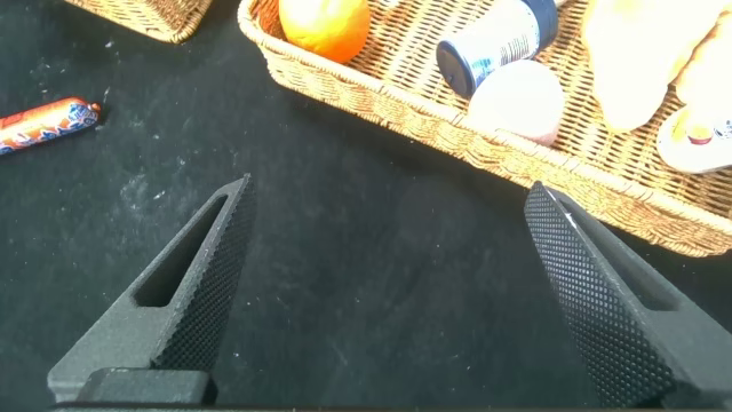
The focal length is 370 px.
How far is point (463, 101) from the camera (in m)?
0.310
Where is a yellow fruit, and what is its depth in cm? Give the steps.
Location: (324, 23)
Opposite edges: (285, 31), (367, 31)
Apparent size = 367 - 285 = 82 px
Real size ≈ 6.4 cm
Depth = focal length * real size / apparent size = 370 * 6.4 / 82 = 28.9 cm
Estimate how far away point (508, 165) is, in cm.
27.7
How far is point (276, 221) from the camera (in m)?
0.315
